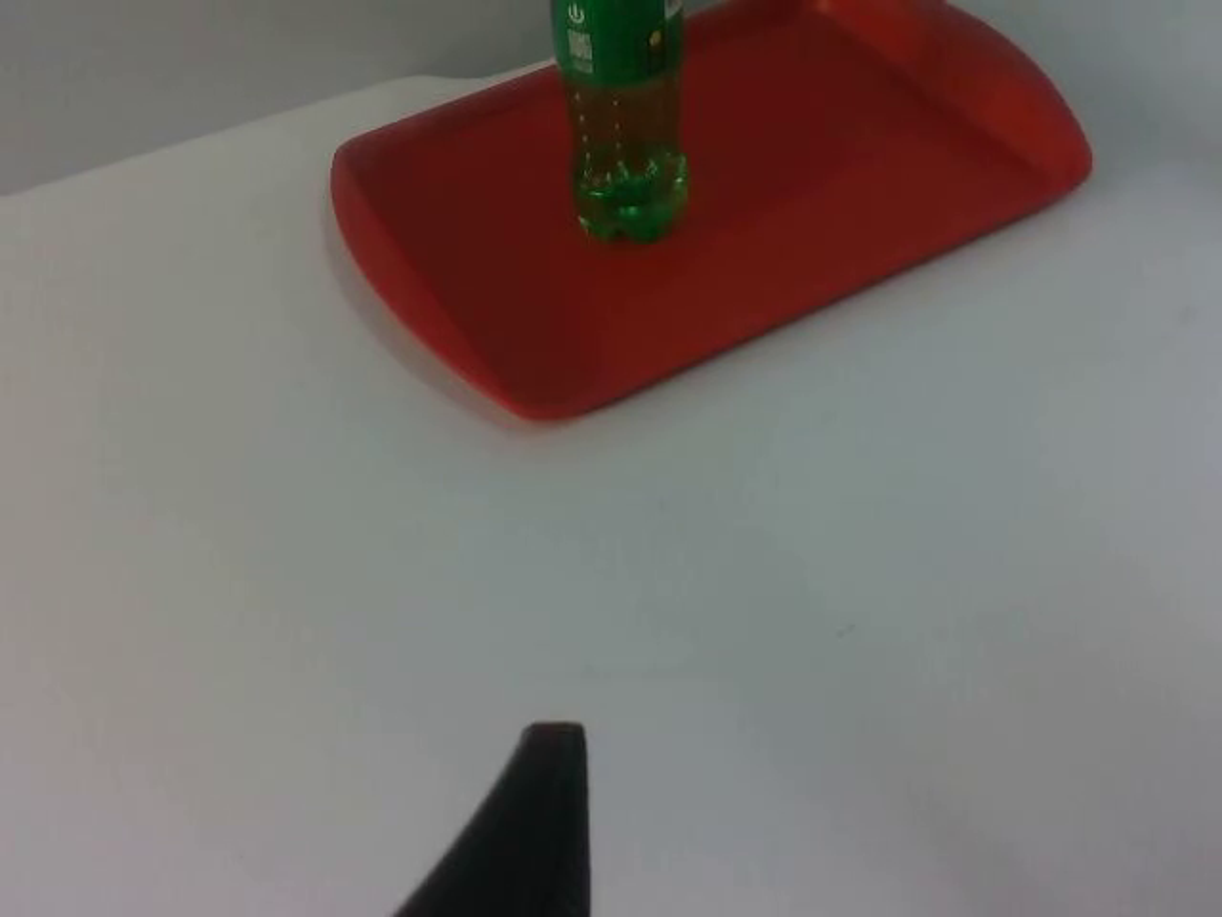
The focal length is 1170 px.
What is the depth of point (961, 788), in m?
0.417
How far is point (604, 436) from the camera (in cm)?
53.6
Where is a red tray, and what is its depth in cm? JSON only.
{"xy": [863, 134], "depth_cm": 66.8}
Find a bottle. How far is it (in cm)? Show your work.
Pixel: (617, 46)
Edge pixels: (572, 122), (679, 119)
Span in pixels = √((679 − 572)² + (122 − 119)²) = 107 px
True span ≈ 5.2 cm
Depth = focal length × true span ÷ span in pixels = 1170 × 5.2 ÷ 107 = 56.9 cm
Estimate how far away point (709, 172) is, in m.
0.653
